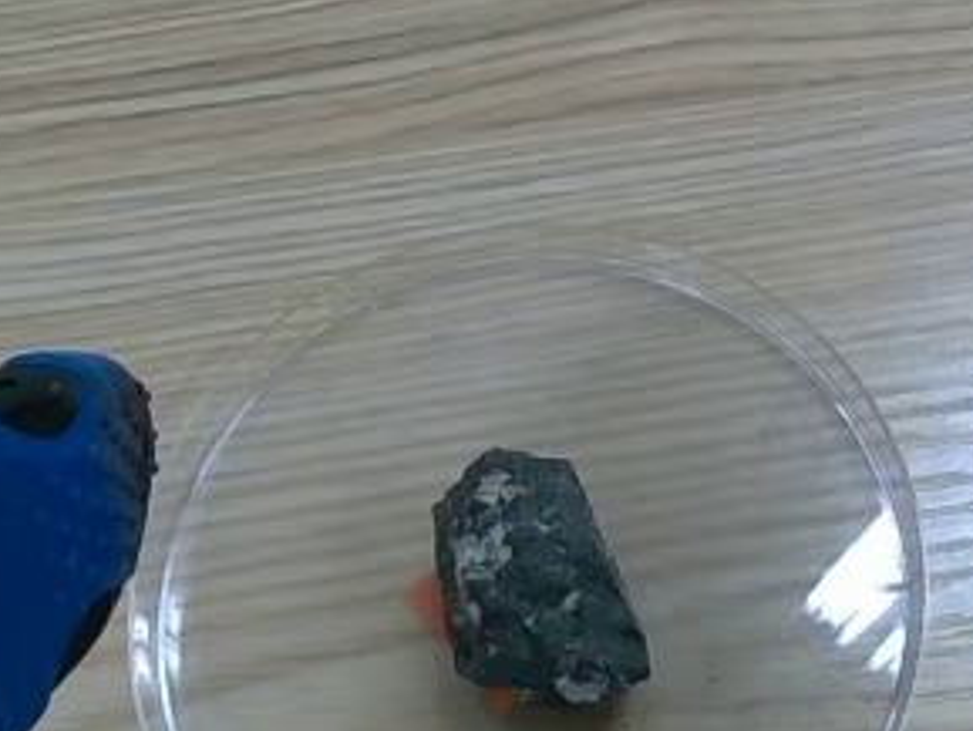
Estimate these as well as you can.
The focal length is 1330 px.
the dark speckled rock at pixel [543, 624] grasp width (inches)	0.7
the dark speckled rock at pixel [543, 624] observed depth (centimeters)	14.1
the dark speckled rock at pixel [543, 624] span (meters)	0.029
